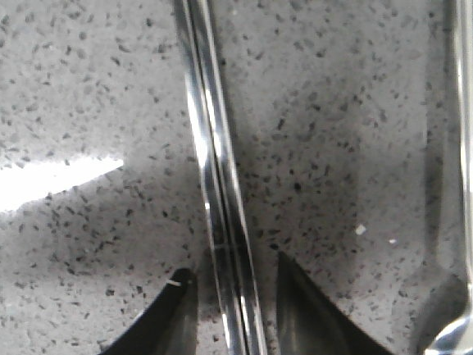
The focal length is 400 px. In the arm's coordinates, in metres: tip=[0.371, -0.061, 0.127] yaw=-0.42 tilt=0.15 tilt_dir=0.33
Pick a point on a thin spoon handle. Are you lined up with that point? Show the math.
Thin spoon handle: pixel (468, 36)
Spot straight below the gripper: (236, 274)
Error right in the image ≈ 0.072 m
Error up in the image ≈ 0.072 m
Image right, in the arm's axes = (cos(yaw), sin(yaw)) = (cos(-0.42), sin(-0.42)) = (0.913, -0.408)
Image up, in the arm's axes = (-sin(yaw), cos(yaw)) = (0.408, 0.913)
Move = error right × image right + error up × image up = 0.072 × (0.913, -0.408) + 0.072 × (0.408, 0.913) = (0.095, 0.036) m
Target = tip + move = (0.371, -0.061) + (0.095, 0.036) = (0.466, -0.025) m
Distance to move = √(0.095² + 0.036²) = 0.102 m
Lined up (within 0.02 m)? 0.102 ≥ 0.02, so no
